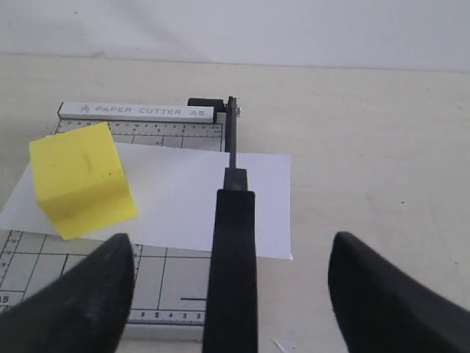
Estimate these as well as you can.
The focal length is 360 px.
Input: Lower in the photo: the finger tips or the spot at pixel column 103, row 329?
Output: The spot at pixel column 103, row 329.
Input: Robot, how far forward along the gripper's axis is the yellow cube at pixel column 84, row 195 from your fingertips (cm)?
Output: About 14.1 cm.
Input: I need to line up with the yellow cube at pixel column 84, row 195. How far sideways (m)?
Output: Left: 0.107 m.
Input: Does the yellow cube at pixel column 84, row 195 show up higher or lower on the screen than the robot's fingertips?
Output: Higher.
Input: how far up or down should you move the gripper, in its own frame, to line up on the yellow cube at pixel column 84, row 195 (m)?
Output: Down: 0.044 m.
